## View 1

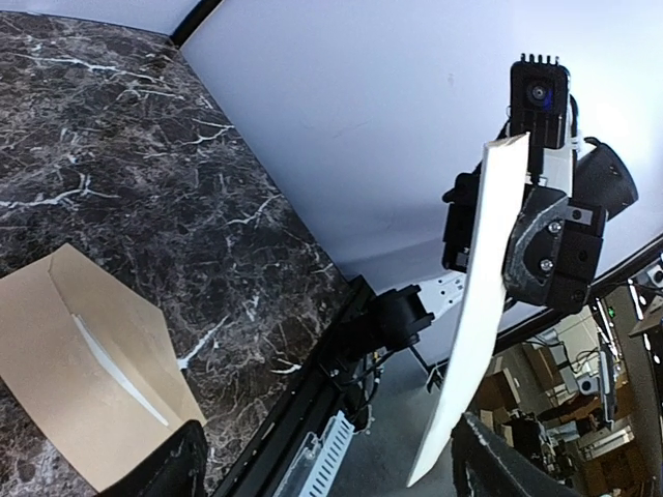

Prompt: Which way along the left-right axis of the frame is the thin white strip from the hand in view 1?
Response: Left.

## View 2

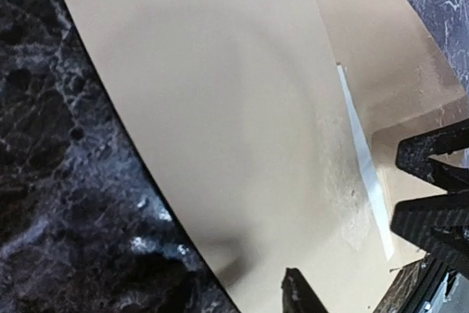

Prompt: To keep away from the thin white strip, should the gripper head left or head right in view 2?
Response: Left.

